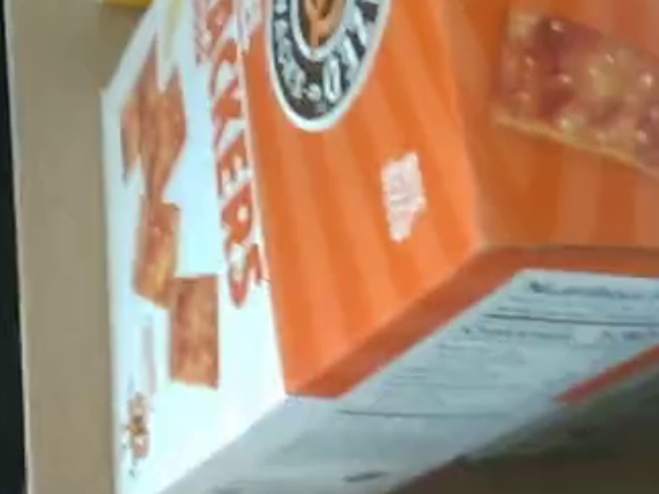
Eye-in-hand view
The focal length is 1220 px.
> What is the depth value of the spot at (184,258)? Use a full sentence.
The range from the camera to the spot at (184,258) is 303 millimeters.
> The spot at (64,452) closer than 200 millimeters to the lens?
No.
> Where along the depth axis is the spot at (29,315), counting from the camera? Use a full sentence.
The picture puts the spot at (29,315) at a depth of 366 millimeters.
